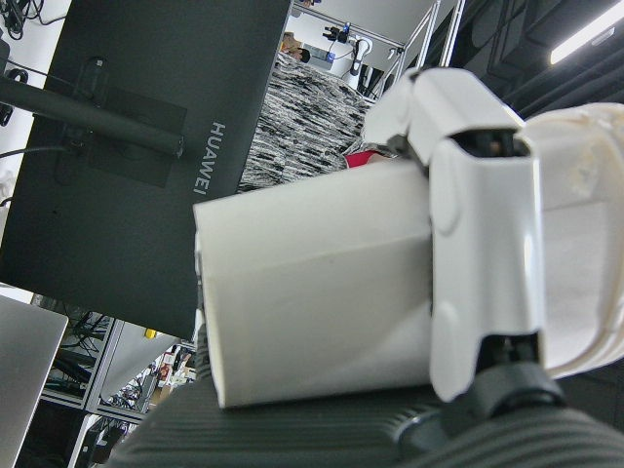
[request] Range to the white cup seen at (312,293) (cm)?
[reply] Estimated at 9.6 centimeters.
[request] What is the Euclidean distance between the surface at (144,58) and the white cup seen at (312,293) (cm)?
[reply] Just about 67.0 centimeters.
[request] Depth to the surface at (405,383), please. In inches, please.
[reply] 4.1 inches or so.
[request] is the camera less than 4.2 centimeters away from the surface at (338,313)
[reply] no
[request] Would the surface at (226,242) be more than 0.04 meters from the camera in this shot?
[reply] yes
